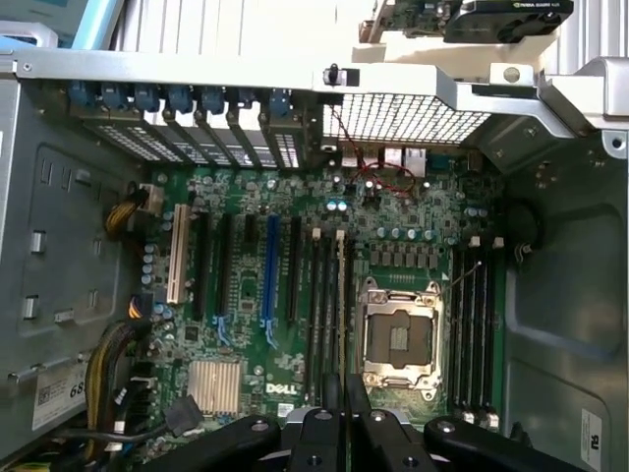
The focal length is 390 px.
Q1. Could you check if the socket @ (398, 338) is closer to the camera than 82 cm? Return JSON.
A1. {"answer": true}

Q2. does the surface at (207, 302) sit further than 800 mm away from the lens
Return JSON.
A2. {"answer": false}

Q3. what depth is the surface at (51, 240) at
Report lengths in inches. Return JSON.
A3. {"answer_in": 9.4}

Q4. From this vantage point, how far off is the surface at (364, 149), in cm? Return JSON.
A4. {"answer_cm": 33.5}

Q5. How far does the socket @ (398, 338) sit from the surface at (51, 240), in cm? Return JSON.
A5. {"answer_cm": 27.1}

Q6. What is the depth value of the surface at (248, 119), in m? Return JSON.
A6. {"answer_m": 0.249}

